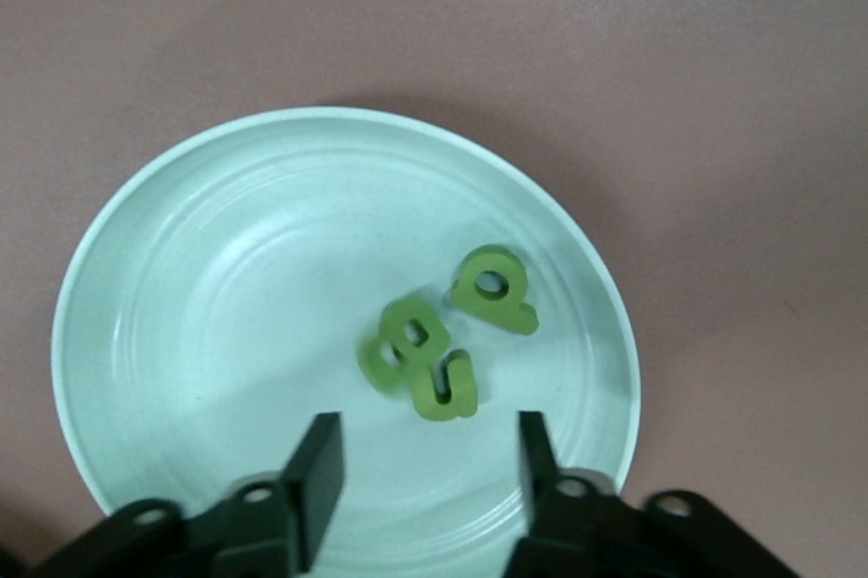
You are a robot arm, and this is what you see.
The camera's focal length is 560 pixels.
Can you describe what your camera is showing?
My open black gripper is over a pale green plate that holds a few small green letter-shaped pieces, on a plain brownish surface.
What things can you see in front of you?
A plate, green letter-shaped pieces and gripper jaws
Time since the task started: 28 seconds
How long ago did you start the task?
28 seconds ago
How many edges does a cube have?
Twelve edges
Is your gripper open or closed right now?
My gripper is open, with a gap between its jaws.
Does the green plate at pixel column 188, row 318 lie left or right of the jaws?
Left
